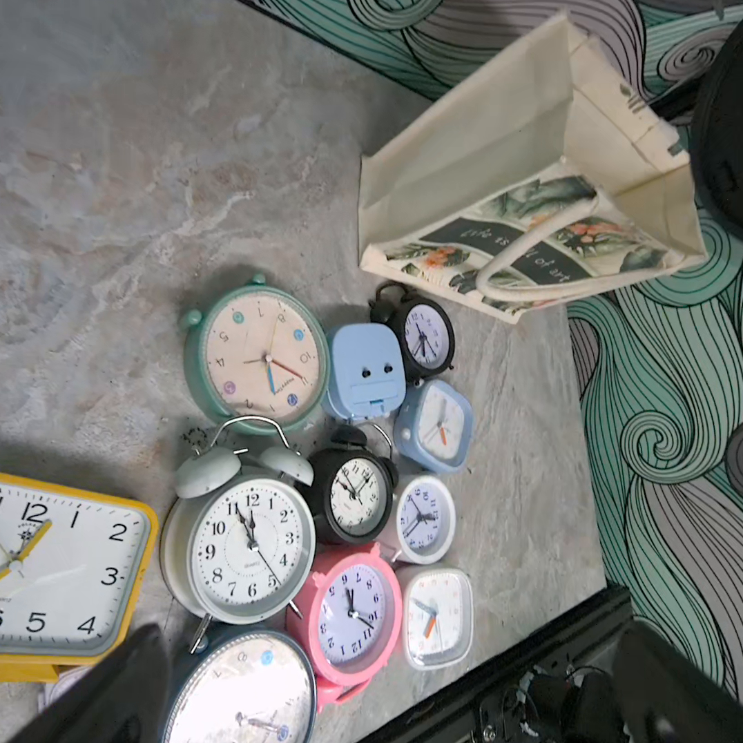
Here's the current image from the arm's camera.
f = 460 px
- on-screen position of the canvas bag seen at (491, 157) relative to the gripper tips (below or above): above
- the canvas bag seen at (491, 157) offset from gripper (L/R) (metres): 0.087 to the right
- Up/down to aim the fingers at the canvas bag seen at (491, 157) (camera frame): up
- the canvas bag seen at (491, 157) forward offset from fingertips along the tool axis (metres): 0.382
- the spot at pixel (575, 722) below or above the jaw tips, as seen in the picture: below
